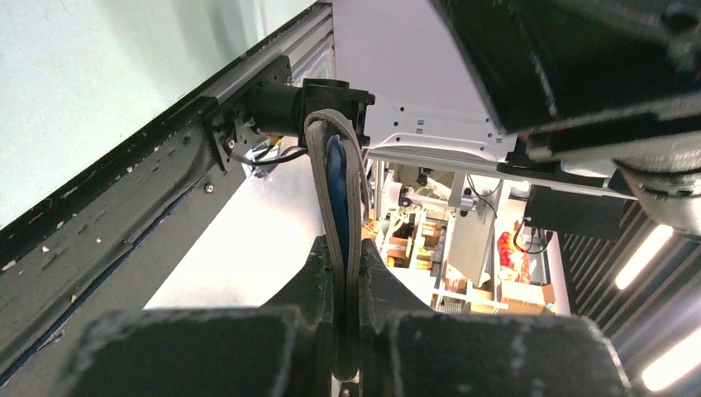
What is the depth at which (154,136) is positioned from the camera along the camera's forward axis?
1.045 ft

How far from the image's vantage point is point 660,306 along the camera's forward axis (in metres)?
2.848

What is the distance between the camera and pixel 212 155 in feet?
1.294

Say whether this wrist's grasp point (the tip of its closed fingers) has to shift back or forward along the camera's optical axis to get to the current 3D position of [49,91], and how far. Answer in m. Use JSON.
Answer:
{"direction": "forward", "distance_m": 0.080}

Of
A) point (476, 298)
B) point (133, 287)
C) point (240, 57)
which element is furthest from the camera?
point (476, 298)

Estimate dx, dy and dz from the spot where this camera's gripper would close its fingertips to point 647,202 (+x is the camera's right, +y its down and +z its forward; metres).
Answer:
(0.157, -0.017, 0.036)

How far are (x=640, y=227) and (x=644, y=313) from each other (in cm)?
80.4

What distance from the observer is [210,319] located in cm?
3.4

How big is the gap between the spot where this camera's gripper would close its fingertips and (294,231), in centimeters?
53.1

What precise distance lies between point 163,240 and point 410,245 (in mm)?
4271

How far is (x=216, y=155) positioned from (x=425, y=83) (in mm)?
451

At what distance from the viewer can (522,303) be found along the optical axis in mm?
3995

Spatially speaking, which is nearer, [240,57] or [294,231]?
[240,57]

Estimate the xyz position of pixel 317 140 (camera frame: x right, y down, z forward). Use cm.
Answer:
(-1.0, -1.7, 10.2)

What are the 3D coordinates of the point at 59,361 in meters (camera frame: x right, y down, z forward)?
(-0.216, 0.119, 0.259)

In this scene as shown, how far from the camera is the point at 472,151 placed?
43.8 centimetres

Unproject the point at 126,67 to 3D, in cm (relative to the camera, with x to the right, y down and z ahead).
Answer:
(-18.0, -10.4, 27.9)

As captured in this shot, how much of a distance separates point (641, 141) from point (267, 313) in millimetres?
159

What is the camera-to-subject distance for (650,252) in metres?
3.085

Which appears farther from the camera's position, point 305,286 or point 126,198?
point 126,198

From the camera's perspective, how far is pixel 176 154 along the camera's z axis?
0.344 m

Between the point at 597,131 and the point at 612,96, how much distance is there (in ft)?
0.068

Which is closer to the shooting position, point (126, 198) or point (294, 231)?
point (126, 198)

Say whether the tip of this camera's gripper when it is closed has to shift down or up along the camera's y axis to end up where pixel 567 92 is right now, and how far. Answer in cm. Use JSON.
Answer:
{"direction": "up", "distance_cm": 6.0}

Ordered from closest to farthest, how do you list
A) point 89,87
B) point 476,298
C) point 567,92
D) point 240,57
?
point 567,92
point 89,87
point 240,57
point 476,298

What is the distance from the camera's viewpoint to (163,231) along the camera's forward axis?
1.113ft

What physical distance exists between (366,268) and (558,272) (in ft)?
16.517
